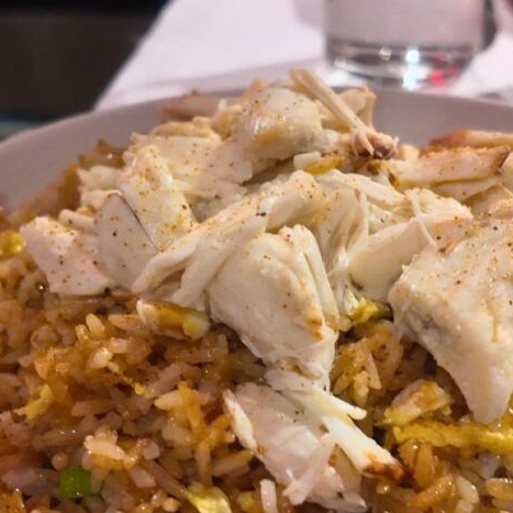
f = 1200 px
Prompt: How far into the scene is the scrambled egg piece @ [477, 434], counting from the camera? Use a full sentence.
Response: Seen from the camera, the scrambled egg piece @ [477, 434] lies at a depth of 28.4 cm.

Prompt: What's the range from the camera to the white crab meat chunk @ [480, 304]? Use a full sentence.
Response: The camera is separated from the white crab meat chunk @ [480, 304] by 28.4 cm.

